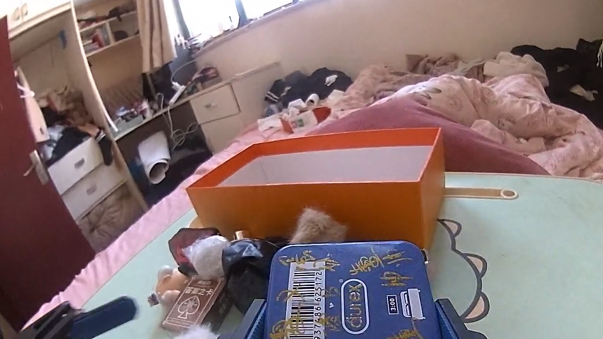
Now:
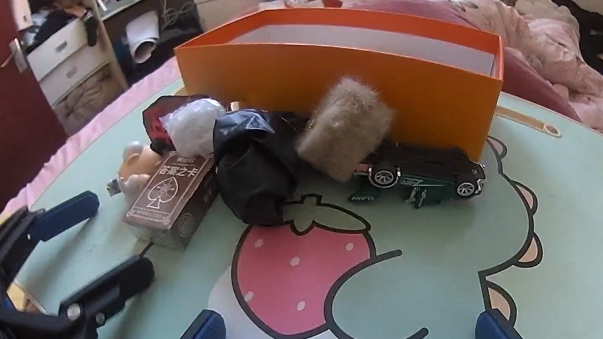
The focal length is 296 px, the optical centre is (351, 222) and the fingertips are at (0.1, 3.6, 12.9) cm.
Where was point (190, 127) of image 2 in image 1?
[206, 257]
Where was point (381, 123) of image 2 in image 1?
[335, 237]
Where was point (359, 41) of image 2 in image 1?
[328, 164]
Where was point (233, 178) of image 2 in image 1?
[239, 291]
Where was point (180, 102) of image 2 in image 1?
[197, 235]
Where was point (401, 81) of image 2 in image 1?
[351, 199]
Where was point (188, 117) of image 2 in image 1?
[204, 251]
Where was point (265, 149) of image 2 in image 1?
[257, 269]
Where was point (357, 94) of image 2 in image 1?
[314, 220]
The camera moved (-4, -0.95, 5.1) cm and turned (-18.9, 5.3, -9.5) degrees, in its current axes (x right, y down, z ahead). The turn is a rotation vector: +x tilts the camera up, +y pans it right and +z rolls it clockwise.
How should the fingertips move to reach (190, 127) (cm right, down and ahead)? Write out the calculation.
Same point in image 1: (206, 257)
Lens distortion: too large to triangulate
Estimated depth ≈ 15.1 cm
Right of the camera ≈ -9.6 cm
Down from the camera ≈ -5.7 cm
From the fingertips = (right, down, depth) − fingertips = (-9.6, -5.7, 15.1) − (0.1, 3.6, 12.9) = (-9.7, -9.3, 2.2) cm
Between the fingers? no
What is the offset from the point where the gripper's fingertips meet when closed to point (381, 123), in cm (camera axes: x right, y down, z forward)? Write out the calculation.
Same point in image 1: (335, 237)
Lens distortion: small
Corrected for the turn = (335, 237) rotated by (18.9, -5.3, 9.5) degrees = (312, 132)
Disparity in x = 312 − 381 = -69 px
Pixels from centre = 312 − 351 = -39 px
Depth = (focal length × move right − pixels from centre × move ahead) ÷ disparity = (296 × (-4) − (-39) × 5.1) ÷ (-69) = (-1184 − (-198.9)) ÷ (-69) = -985.1 ÷ (-69) = 14.3 cm
Right of the camera ≈ 1.5 cm
Down from the camera ≈ -5.0 cm
From the fingertips = (right, down, depth) − fingertips = (1.5, -5.0, 14.3) − (0.1, 3.6, 12.9) = (1.4, -8.6, 1.4) cm
Between the fingers? no
